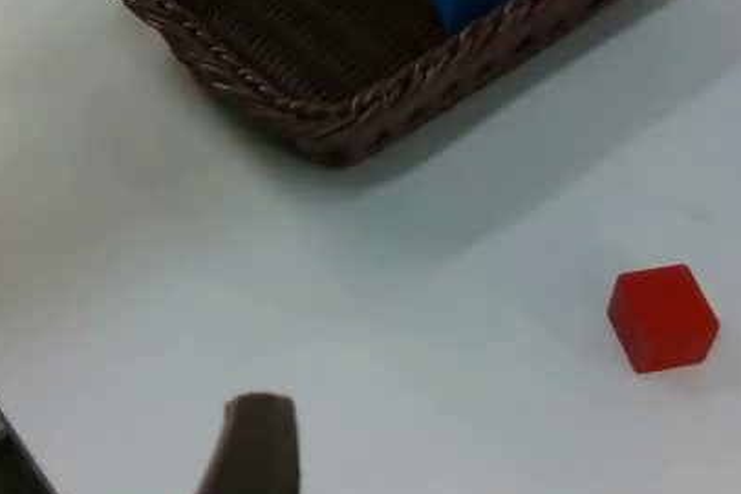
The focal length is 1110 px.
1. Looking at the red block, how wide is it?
3.9 centimeters
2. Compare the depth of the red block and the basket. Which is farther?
the basket
